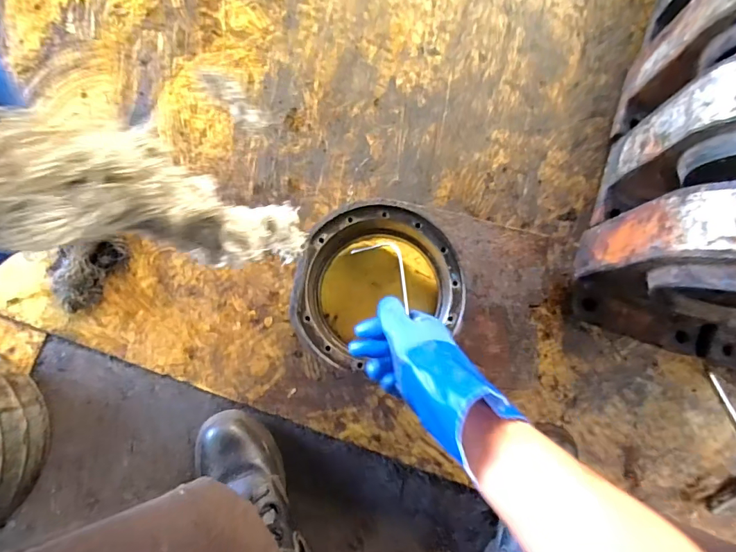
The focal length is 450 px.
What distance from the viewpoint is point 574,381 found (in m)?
0.692

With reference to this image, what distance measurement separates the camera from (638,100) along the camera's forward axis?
2.221ft

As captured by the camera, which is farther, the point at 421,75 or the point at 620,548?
the point at 421,75

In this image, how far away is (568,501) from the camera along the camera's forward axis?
30.9 cm

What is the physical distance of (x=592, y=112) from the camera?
0.735 m

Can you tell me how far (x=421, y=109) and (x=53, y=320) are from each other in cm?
62.5

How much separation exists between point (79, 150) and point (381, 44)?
26.89 inches

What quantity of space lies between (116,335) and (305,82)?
1.541 ft

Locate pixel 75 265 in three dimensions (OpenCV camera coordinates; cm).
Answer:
(-38.3, -1.4, 59.7)

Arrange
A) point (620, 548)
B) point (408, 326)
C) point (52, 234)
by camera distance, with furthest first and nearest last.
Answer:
point (408, 326) → point (620, 548) → point (52, 234)

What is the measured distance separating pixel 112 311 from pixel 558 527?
24.10 inches

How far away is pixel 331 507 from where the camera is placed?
0.647 meters

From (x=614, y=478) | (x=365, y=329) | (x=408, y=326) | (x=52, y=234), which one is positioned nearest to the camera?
(x=52, y=234)

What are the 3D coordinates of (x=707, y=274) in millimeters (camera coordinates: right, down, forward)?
(347, -1, 453)

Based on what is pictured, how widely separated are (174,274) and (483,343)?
17.48 inches

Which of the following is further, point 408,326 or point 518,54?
point 518,54

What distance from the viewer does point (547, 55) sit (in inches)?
28.90

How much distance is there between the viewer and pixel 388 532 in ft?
2.144

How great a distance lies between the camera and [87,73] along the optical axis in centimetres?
68.2

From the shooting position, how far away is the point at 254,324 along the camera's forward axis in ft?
2.158

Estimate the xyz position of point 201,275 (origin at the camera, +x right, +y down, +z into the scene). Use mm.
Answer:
(-243, -1, 660)

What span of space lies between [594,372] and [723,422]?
239 mm
